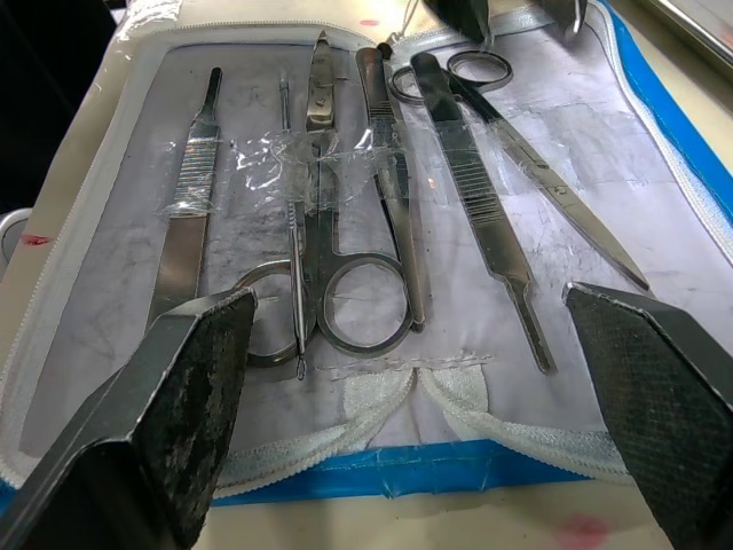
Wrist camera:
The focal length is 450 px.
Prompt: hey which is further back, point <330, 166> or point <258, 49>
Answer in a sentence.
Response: Point <258, 49> lies farther out.

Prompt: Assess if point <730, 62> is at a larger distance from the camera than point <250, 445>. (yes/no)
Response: yes

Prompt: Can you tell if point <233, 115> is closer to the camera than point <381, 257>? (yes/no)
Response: no

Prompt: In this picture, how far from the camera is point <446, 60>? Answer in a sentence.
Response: Its depth is about 162 millimetres.

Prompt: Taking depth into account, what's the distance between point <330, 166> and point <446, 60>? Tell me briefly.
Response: Around 70 millimetres, point to point.

